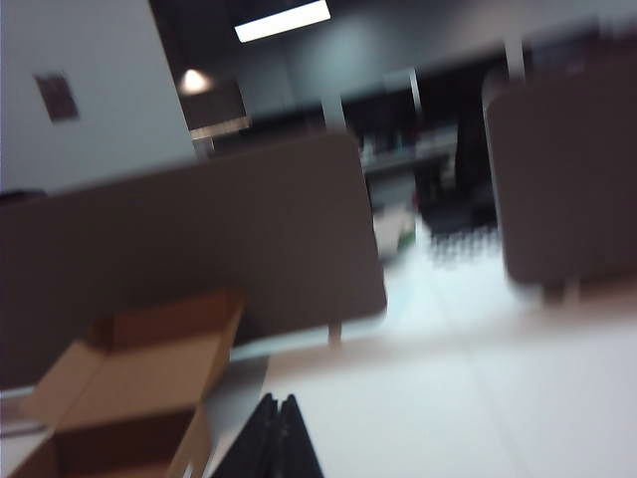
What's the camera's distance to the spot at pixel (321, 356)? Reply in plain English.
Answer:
The depth at the spot at pixel (321, 356) is 0.75 m.
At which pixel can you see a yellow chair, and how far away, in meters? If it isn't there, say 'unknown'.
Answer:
unknown
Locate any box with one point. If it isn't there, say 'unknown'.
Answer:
(129, 398)
